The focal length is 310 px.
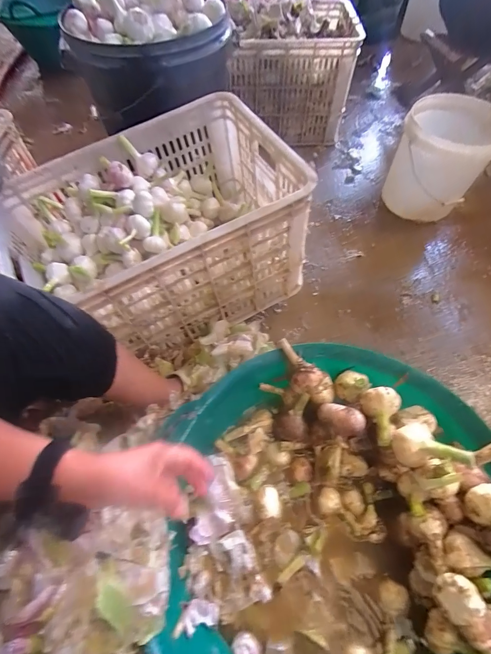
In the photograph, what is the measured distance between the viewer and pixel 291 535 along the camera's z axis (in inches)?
19.20

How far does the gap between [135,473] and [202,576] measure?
11.10 inches

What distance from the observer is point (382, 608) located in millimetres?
442

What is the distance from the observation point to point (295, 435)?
1.784 feet

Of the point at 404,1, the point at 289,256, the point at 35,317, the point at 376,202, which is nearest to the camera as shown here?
the point at 35,317

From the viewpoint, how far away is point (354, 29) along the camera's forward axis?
956mm

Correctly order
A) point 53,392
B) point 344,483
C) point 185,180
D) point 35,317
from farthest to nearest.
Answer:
point 185,180 → point 344,483 → point 53,392 → point 35,317

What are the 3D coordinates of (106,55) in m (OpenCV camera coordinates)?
(-0.276, -0.538, 0.656)

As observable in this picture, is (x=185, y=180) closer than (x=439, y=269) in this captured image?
Yes

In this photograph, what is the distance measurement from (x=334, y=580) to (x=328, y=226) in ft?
2.810

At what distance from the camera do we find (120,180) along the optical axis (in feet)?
2.101

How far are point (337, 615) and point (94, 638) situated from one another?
335mm

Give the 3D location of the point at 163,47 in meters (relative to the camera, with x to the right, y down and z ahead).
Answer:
(-0.170, -0.578, 0.687)

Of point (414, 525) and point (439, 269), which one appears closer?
point (414, 525)

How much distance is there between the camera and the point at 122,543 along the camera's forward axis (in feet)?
1.142

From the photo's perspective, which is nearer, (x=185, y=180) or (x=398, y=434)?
(x=398, y=434)

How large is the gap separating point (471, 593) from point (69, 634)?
458 millimetres

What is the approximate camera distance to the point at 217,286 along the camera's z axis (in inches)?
24.42

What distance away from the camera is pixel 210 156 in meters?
0.765

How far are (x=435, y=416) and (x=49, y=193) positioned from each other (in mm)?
858

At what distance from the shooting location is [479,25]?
1258 millimetres

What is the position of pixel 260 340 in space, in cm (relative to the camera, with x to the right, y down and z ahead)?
(3.2, 3.2, 67.5)

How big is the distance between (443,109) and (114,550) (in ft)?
3.988
